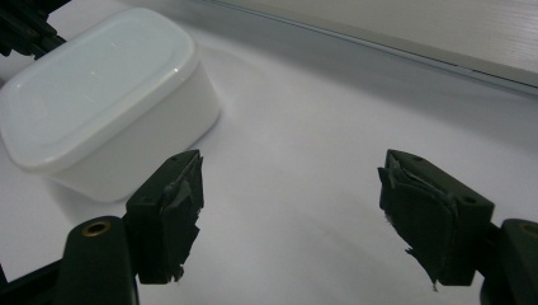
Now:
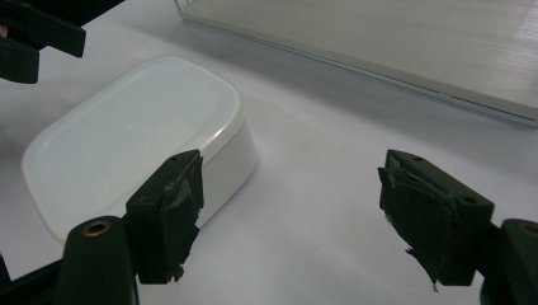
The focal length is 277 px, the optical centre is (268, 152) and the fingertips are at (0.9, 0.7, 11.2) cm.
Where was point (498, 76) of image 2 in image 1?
[525, 47]
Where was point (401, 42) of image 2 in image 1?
[413, 10]
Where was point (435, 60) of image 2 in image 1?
[453, 30]
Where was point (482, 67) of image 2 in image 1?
[508, 37]
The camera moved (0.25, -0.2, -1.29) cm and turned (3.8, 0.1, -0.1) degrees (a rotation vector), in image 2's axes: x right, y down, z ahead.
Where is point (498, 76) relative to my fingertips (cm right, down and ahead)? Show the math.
Same point in image 1: (525, 47)
Lens distortion: small
With the camera's turn undone = (525, 47) rotated by (-3.8, -0.1, 0.1) degrees = (519, 68)
Disparity in x = 519 − 498 = 21 px
Pixels from centre = 519 − 268 = 251 px
Depth = (focal length × move right − pixels from centre × move ahead) ÷ disparity = (277 × 0.25 − 251 × (-1.29)) ÷ 21 = (69.25 − (-323.79)) ÷ 21 = 393.04 ÷ 21 = 18.7 cm
Right of the camera ≈ 15.7 cm
Down from the camera ≈ -5.1 cm
From the fingertips = (right, down, depth) − fingertips = (15.7, -5.1, 18.7) − (0.9, 0.7, 11.2) = (14.8, -5.8, 7.5) cm
Would closing now pinch that exact spot? no
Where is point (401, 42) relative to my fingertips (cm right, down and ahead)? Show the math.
Same point in image 1: (413, 10)
Lens distortion: small
With the camera's turn undone = (413, 10) rotated by (-3.8, -0.1, 0.1) degrees = (408, 33)
Disparity in y = 33 − 42 = -9 px, too small to triangulate
Depth ≈ 23.7 cm
Right of the camera = (x − centre x) × depth ÷ focal length = (401 − 268) × 23.7 ÷ 277 = 11.4 cm
Down from the camera = (y − centre y) × depth ÷ focal length = (42 − 152) × 23.7 ÷ 277 = -9.4 cm
From the fingertips = (right, down, depth) − fingertips = (11.4, -9.4, 23.7) − (0.9, 0.7, 11.2) = (10.5, -10.1, 12.5) cm
Would closing now pinch that exact spot? no
